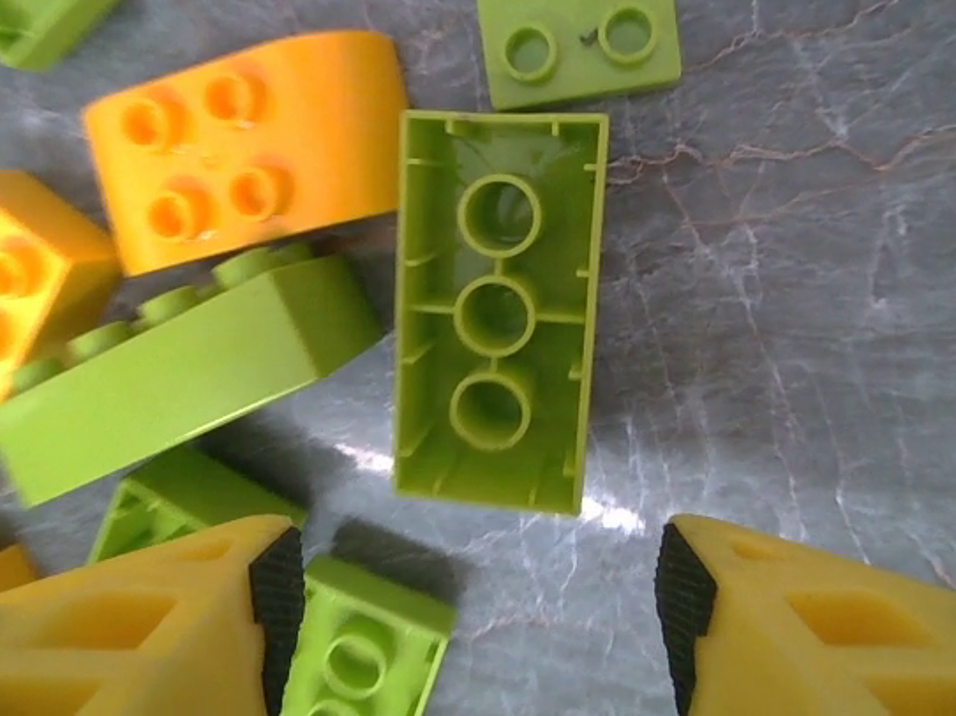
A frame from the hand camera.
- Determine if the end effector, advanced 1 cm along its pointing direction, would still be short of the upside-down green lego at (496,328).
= yes
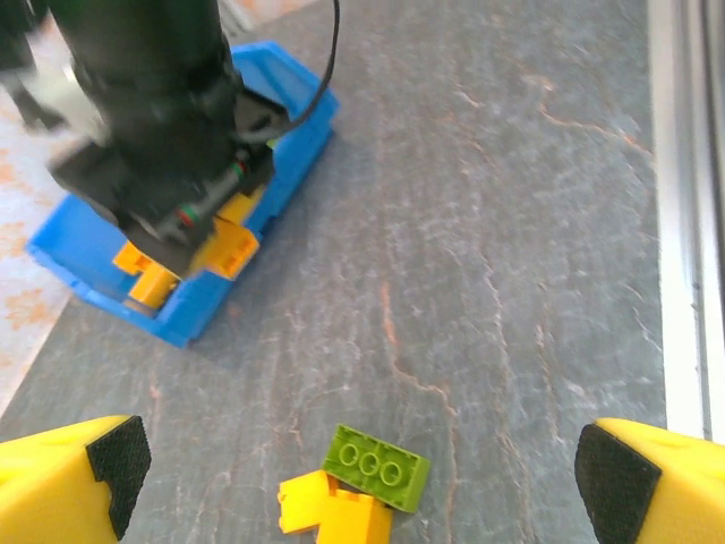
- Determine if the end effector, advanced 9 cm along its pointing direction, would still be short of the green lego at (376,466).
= yes
